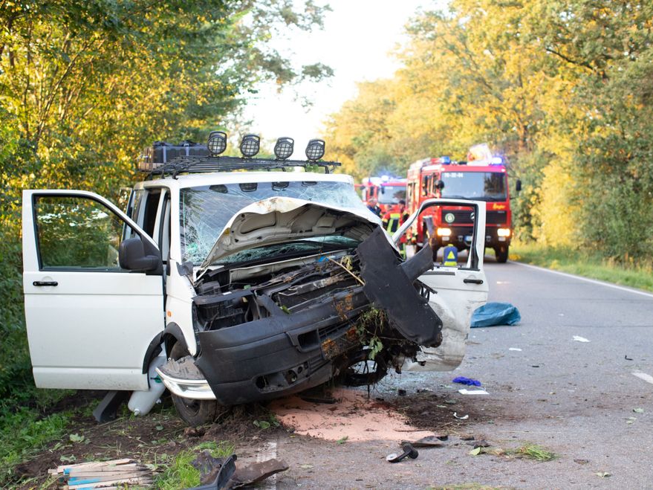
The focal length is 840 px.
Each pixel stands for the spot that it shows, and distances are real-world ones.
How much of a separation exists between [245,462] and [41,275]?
2.49m

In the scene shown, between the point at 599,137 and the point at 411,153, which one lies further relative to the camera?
the point at 411,153

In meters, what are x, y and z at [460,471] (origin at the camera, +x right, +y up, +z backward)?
(0.79, -1.34, -4.95)

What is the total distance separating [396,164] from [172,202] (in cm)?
6003

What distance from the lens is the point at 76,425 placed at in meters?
6.91

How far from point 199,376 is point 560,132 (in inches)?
825

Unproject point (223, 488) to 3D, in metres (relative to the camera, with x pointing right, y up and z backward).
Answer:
(-0.57, -1.33, -4.57)

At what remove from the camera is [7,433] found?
6.92 metres

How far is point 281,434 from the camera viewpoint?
5.97 metres

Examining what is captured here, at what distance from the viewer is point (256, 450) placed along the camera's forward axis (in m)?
5.57

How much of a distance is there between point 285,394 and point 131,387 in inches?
62.3

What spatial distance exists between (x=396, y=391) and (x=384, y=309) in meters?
1.98

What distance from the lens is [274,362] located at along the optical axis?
558 centimetres

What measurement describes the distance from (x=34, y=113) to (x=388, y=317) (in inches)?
358

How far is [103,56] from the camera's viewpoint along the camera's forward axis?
12.5 metres

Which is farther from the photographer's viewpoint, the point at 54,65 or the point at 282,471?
the point at 54,65

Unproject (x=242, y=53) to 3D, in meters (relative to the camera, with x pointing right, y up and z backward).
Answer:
(-3.23, 7.34, -32.09)

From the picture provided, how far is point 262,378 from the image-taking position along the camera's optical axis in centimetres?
571

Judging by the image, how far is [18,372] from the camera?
8489mm

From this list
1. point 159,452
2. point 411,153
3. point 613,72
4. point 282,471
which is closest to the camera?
point 282,471

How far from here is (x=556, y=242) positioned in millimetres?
27931

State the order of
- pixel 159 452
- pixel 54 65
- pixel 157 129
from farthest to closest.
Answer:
1. pixel 157 129
2. pixel 54 65
3. pixel 159 452

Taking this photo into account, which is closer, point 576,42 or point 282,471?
point 282,471
